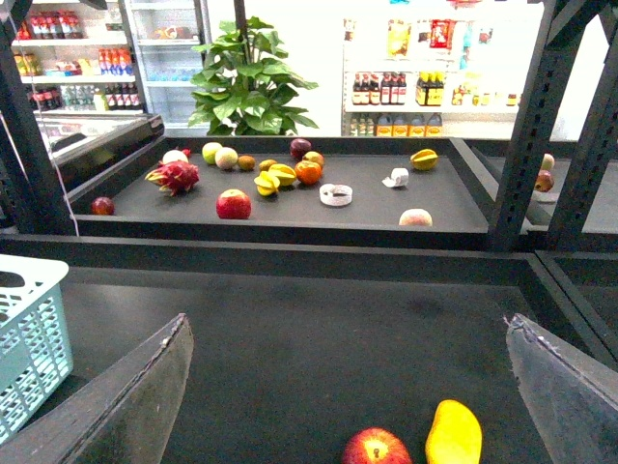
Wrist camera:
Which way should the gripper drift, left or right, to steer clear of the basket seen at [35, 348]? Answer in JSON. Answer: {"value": "right"}
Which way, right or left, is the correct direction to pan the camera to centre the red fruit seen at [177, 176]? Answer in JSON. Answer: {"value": "left"}
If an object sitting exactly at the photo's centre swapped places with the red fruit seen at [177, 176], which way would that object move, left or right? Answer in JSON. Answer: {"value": "left"}
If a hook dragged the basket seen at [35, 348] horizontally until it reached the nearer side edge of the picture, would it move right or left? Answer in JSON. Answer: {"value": "left"}
